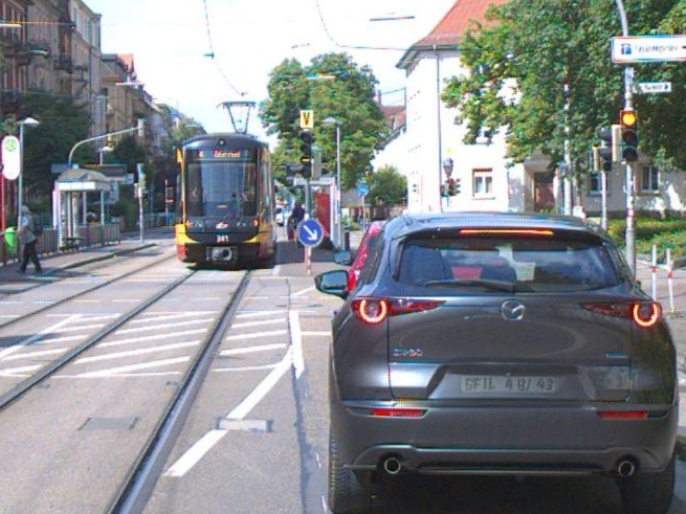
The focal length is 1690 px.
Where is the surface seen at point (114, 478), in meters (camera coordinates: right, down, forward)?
(-1.31, 1.22, 9.88)

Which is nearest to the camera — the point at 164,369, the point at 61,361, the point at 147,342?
the point at 164,369

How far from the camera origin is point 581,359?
811cm

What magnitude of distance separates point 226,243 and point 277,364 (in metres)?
28.5

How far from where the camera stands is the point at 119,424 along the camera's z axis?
12425 millimetres

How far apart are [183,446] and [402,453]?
3206 millimetres

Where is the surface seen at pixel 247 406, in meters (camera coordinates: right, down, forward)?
(-0.76, 1.14, 13.61)

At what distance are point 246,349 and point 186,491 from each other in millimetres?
9901

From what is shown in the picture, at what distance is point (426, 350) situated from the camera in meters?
8.13

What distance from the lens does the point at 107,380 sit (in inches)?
620

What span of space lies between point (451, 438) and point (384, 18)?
55.4 meters

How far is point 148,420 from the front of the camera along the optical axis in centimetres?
1260

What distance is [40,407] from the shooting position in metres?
13.6

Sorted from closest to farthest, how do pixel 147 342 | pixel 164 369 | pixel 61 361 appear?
pixel 164 369 → pixel 61 361 → pixel 147 342

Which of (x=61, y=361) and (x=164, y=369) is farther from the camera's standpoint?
(x=61, y=361)

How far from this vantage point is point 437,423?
8.03 m

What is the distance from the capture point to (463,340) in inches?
319

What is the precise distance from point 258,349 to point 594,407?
1139 centimetres

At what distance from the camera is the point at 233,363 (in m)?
17.3

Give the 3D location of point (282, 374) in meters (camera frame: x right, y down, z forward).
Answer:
(-0.58, 1.07, 16.34)

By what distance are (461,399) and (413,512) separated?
0.63 m
